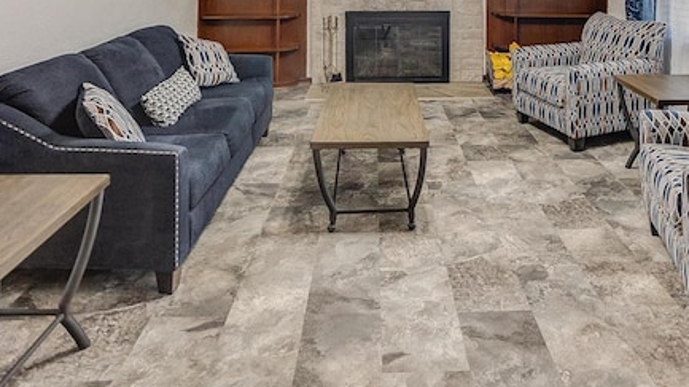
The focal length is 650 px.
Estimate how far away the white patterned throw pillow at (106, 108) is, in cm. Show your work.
Endpoints: (78, 124), (138, 124)
Actual size ~ 27.5 cm
Size in the image = 138 - 78 = 60 px
Depth = focal length * actual size / size in the image = 650 * 27.5 / 60 = 297.9 cm
